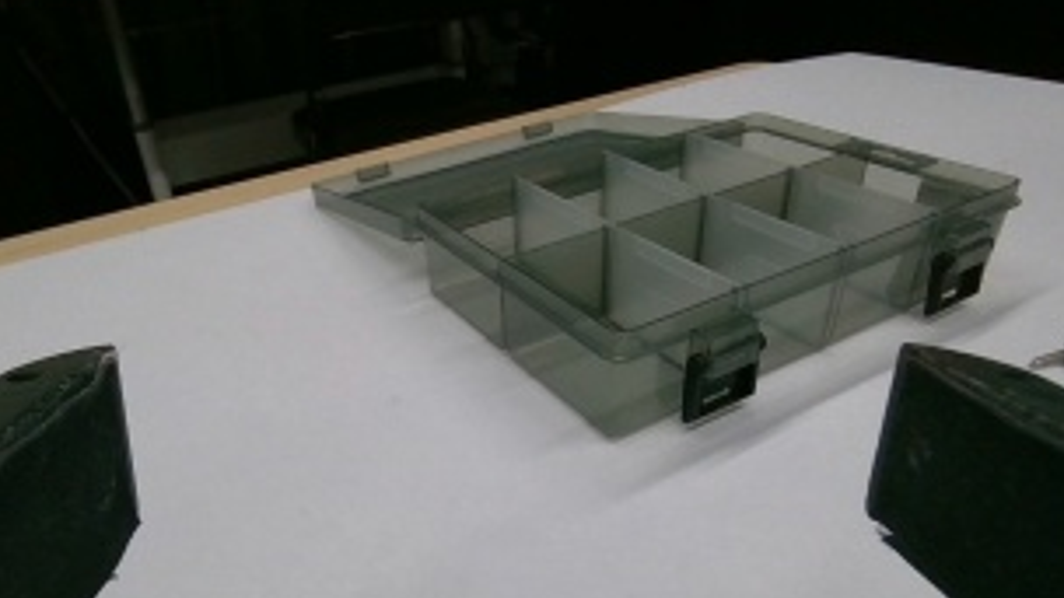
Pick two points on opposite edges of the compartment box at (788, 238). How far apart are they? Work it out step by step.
Physical span: about 22.2 cm
Edge pixels: (448, 306), (1018, 193)
Apparent span = sqrt((1018 - 448)^2 + (306 - 193)^2) = 581 px
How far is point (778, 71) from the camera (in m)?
0.602
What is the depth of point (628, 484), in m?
0.226
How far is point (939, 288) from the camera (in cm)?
27.7
